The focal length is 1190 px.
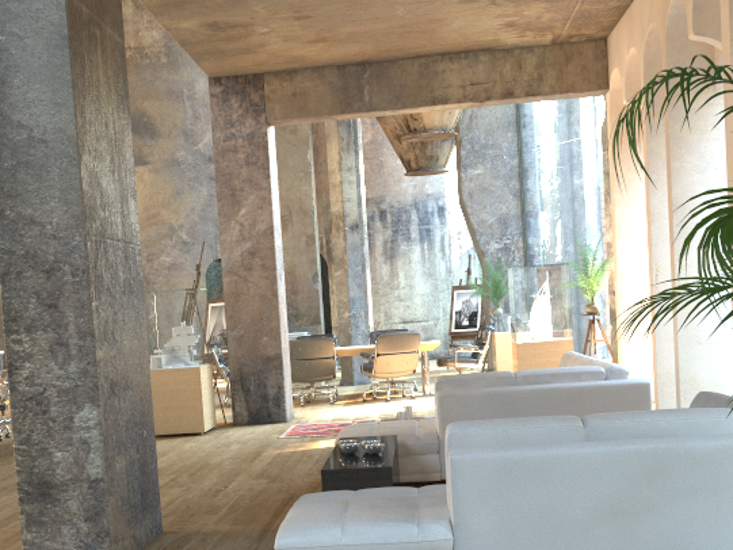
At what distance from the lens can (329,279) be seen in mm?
27065

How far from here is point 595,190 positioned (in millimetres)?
28492

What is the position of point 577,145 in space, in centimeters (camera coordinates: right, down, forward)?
(475, -287, 2813)

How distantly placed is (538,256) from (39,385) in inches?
814

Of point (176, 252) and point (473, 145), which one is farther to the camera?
point (176, 252)

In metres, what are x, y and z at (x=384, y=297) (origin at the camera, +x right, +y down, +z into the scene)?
(0.38, 0.51, 26.62)

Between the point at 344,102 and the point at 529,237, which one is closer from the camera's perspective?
the point at 344,102

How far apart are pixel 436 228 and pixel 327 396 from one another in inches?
406

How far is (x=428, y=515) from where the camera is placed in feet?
15.2

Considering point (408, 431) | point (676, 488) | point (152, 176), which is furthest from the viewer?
point (152, 176)

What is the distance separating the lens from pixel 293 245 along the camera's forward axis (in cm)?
2024

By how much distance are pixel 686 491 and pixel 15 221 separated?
127 inches

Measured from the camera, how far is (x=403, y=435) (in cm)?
781

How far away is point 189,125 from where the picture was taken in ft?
89.4

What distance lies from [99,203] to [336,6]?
539 cm

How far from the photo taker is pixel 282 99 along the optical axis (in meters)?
13.3

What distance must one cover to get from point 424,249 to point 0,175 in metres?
21.3

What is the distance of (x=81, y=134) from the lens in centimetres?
565

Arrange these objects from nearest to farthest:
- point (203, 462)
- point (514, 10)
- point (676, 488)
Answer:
point (676, 488) → point (203, 462) → point (514, 10)

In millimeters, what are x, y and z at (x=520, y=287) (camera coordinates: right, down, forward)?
(7331, 692, 58161)

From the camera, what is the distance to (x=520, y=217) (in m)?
19.6

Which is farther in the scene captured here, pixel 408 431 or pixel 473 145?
pixel 473 145

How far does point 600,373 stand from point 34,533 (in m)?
3.93
